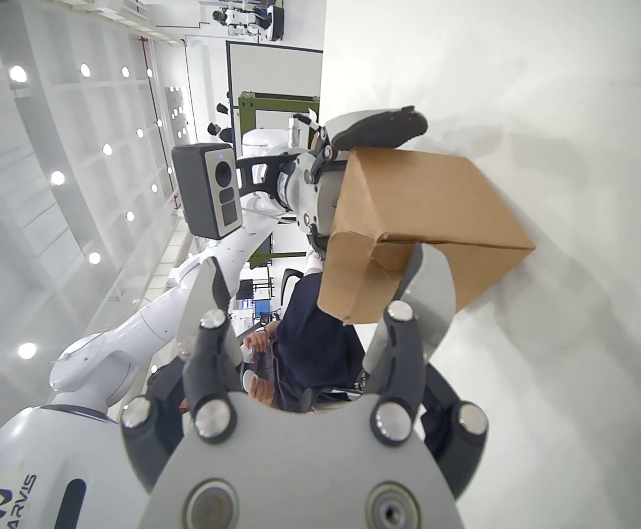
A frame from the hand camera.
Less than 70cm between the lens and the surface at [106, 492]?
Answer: Yes.
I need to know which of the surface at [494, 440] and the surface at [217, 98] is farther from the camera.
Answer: The surface at [217, 98].
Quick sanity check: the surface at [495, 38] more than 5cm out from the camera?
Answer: Yes.
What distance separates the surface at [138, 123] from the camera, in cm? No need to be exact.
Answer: Around 563cm.
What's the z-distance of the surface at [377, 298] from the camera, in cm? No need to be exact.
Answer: Around 14cm.
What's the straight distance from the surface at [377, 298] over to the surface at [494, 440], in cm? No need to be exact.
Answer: Around 13cm.
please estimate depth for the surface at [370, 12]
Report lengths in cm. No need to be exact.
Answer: Around 25cm.
